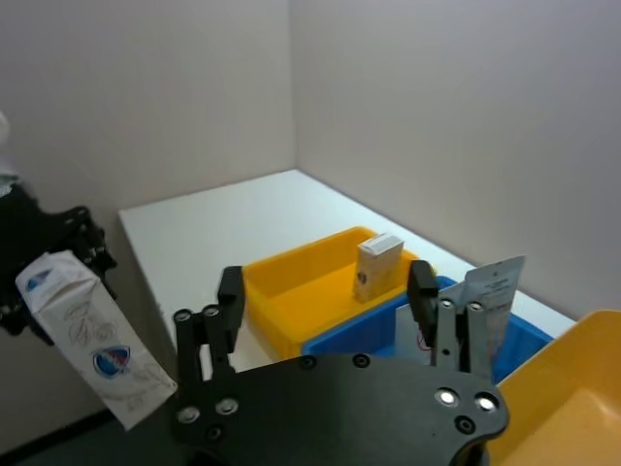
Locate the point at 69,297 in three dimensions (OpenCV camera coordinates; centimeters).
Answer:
(-12.3, 3.3, 19.2)

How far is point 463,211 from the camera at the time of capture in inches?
25.65

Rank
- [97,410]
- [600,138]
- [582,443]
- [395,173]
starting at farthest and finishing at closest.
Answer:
[97,410] → [395,173] → [600,138] → [582,443]

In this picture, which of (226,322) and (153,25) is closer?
(226,322)

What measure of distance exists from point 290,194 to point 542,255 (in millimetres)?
583

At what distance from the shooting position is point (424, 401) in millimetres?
106

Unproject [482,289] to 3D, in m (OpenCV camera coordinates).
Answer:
(0.159, 0.054, 0.355)

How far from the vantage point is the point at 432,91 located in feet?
2.051

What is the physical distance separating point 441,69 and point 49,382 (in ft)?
3.932

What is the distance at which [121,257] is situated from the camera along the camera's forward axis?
0.997m

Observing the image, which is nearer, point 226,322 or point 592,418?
point 226,322

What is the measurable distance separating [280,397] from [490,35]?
0.580 meters

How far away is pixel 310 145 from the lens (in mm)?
1018

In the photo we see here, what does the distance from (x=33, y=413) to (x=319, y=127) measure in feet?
3.562

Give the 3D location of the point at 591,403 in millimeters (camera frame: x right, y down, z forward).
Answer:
(289, 178, 391)

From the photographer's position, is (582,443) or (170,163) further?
(170,163)

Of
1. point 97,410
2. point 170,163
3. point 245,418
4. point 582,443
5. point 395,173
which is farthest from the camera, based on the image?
point 97,410

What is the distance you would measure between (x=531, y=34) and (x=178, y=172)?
0.802 metres

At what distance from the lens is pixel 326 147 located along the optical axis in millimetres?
952

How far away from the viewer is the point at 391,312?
46.4cm

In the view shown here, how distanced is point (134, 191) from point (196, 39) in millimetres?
391

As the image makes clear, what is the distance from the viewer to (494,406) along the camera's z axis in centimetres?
11.2

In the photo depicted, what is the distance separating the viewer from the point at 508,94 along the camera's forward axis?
20.51 inches
